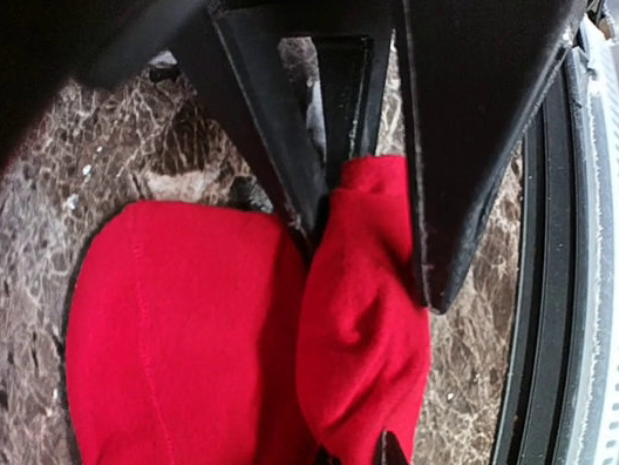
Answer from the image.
Question: What's the distance to the red fabric near column 185, row 370 from the camera position?
Answer: About 3.2 inches

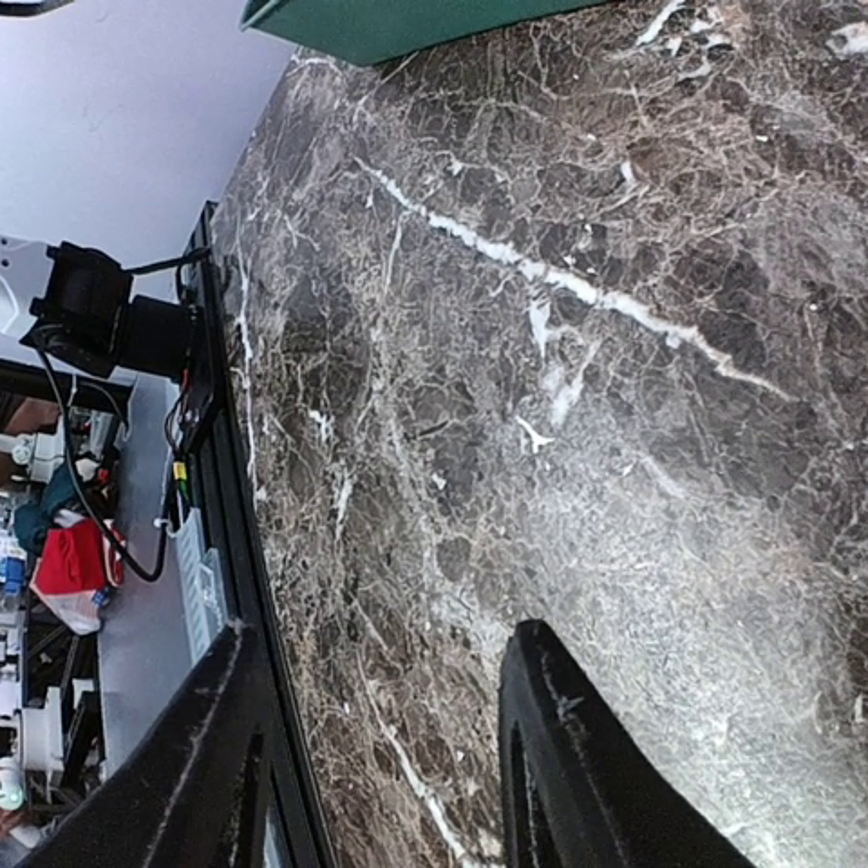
Question: What's the distance to the green divided bin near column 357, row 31 from the camera position?
Answer: About 11.0 inches

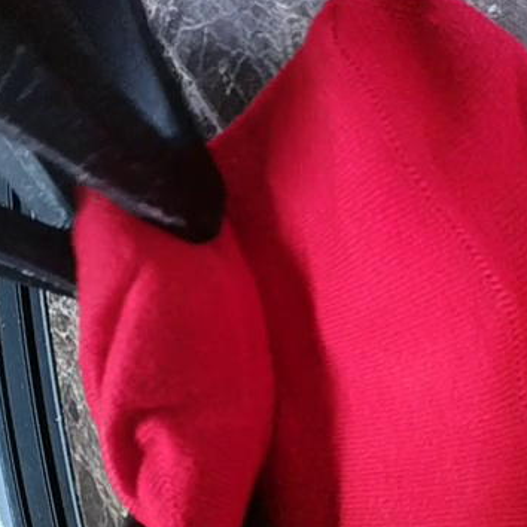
Question: What's the distance to the red fabric near column 426, row 258 from the camera position?
Answer: About 2.4 inches

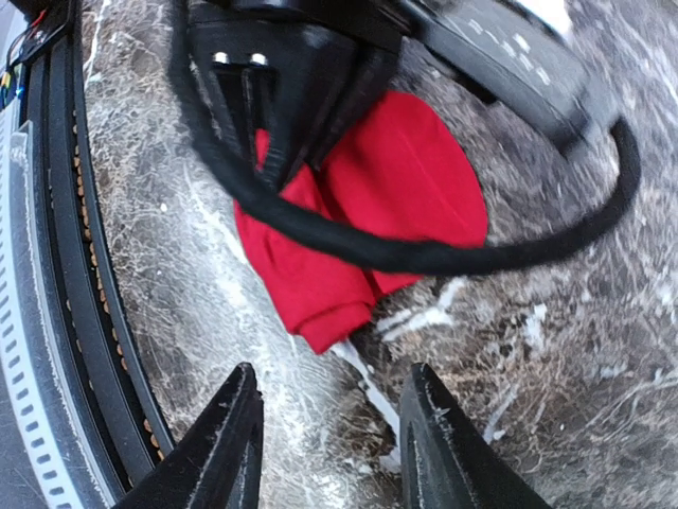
Question: What's the distance to the red fabric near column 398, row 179 from the camera position?
Answer: About 5.9 inches

